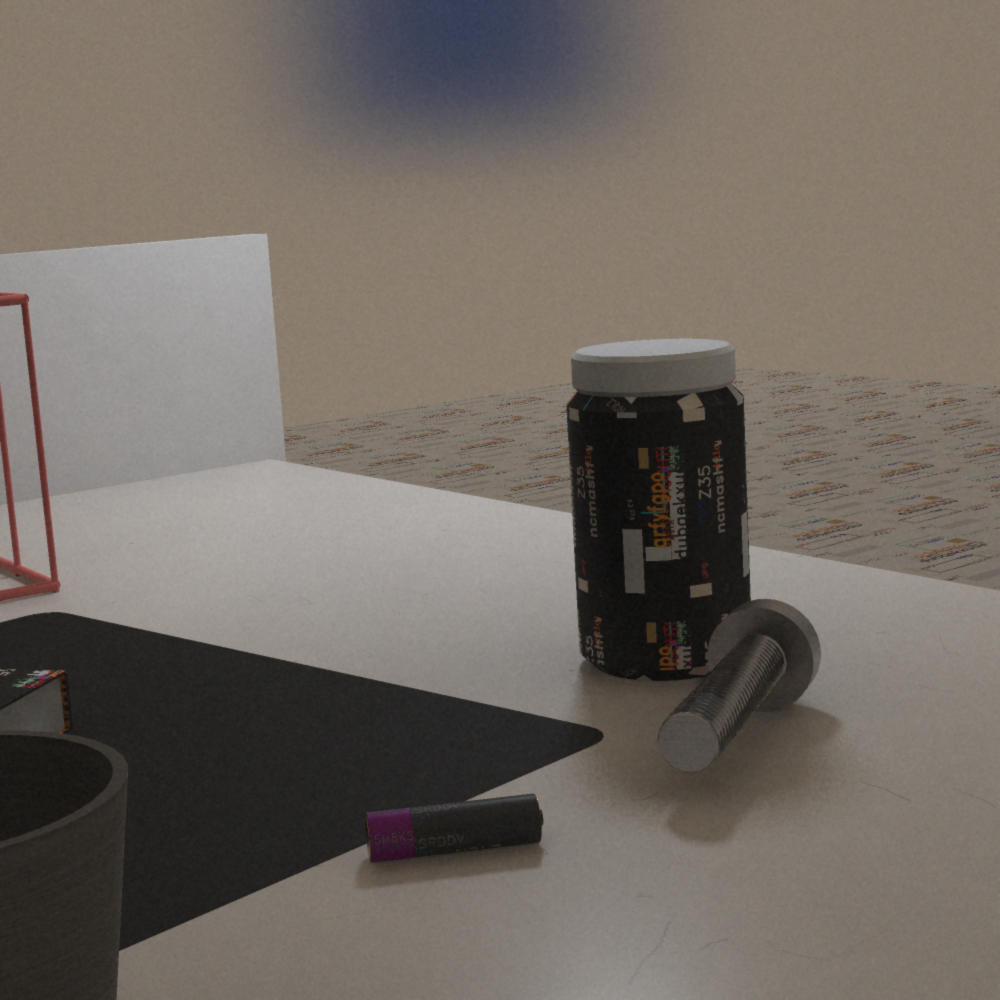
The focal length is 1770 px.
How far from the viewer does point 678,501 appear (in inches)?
25.65

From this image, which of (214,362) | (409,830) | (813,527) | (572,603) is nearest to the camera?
(409,830)

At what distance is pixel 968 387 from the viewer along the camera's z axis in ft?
18.966

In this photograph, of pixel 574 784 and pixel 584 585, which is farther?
pixel 584 585

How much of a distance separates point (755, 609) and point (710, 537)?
0.153 ft

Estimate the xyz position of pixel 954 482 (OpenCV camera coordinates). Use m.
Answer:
(1.078, -0.041, 4.198)

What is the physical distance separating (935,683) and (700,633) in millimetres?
87

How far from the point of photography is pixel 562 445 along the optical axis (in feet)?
16.745

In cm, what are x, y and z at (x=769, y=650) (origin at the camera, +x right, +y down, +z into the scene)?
(9.3, 5.2, 60.9)

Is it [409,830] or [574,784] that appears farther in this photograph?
[574,784]

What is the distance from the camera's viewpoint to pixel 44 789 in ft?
1.243

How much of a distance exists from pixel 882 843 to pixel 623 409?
8.13 inches

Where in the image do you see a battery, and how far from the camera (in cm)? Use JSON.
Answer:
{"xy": [453, 827], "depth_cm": 50.7}

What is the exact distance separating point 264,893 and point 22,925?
17.6 centimetres

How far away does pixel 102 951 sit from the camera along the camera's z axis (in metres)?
0.343

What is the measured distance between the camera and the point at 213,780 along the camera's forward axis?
58.9 cm

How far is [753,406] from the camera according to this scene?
5.649 metres

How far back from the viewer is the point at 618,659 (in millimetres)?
669
